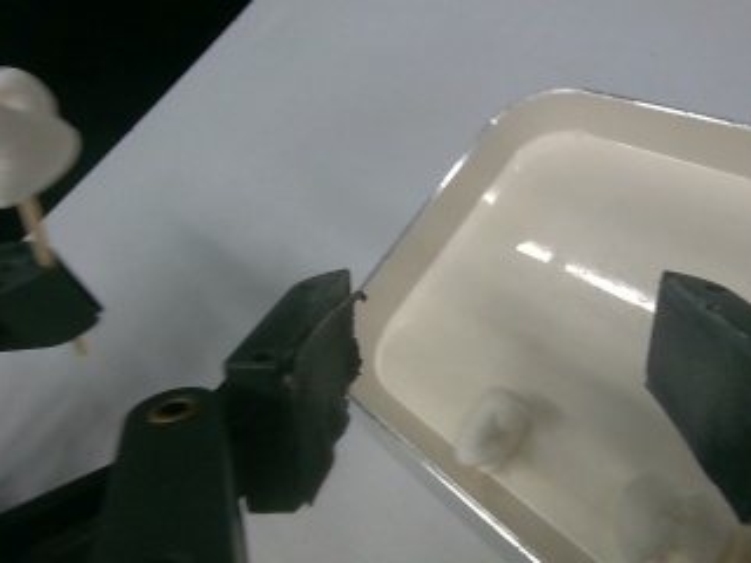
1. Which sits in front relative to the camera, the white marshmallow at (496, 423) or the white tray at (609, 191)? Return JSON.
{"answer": "white marshmallow"}
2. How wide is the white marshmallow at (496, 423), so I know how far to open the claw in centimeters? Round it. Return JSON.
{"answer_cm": 2}
